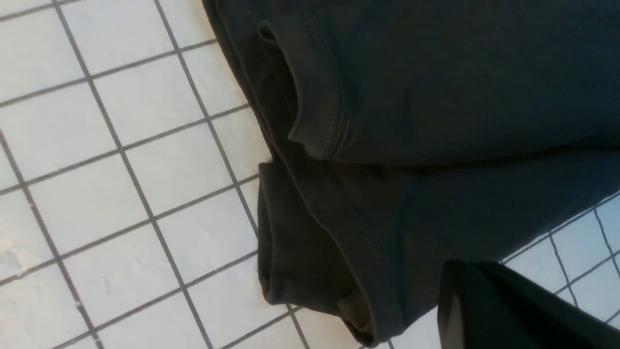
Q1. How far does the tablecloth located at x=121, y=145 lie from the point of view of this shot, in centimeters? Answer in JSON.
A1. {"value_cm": 22.5}

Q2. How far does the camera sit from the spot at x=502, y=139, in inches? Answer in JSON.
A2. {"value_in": 9.5}

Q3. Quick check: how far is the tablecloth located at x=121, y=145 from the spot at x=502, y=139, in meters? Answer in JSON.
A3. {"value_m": 0.202}

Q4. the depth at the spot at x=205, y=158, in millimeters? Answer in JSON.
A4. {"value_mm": 239}

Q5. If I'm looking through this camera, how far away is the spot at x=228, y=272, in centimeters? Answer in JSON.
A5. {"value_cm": 24.2}

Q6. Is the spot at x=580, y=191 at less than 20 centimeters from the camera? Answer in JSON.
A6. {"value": false}

